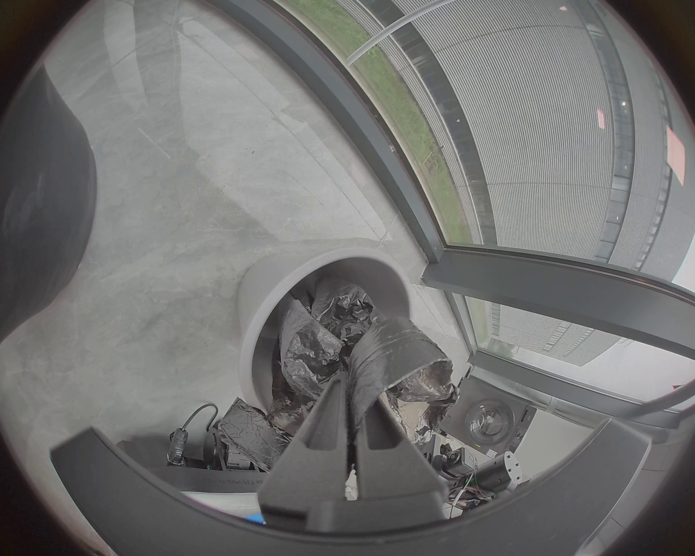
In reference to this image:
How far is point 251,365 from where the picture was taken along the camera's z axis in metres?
0.126

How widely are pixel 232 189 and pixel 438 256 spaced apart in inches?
25.50

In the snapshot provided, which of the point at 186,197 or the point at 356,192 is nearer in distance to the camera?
the point at 186,197

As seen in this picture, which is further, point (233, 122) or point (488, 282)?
point (488, 282)

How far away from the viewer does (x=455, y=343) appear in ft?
3.749

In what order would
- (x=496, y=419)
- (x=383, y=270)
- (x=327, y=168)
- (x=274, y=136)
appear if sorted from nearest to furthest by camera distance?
1. (x=383, y=270)
2. (x=274, y=136)
3. (x=327, y=168)
4. (x=496, y=419)

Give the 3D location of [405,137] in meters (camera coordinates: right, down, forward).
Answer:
(0.147, -0.353, 0.389)

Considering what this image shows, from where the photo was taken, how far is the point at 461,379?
1604 mm

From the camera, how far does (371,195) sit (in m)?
0.455

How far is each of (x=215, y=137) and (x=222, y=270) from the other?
0.238 meters

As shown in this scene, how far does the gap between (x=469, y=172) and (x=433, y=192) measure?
13.3 cm

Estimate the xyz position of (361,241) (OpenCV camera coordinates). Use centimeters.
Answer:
(3.6, -9.4, 46.8)

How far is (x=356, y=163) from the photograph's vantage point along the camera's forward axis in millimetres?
409

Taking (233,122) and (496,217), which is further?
(496,217)

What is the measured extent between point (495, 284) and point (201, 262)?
2.419 ft

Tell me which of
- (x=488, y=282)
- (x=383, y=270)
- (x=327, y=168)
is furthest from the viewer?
(x=488, y=282)

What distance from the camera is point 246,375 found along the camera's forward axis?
0.125 metres

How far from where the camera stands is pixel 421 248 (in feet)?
2.074

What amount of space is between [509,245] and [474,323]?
867mm

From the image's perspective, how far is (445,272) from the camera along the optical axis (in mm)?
618

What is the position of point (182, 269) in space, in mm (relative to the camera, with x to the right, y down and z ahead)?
(-279, -16, 254)

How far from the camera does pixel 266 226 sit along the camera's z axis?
1.074 ft

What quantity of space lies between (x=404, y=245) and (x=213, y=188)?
20.39 inches
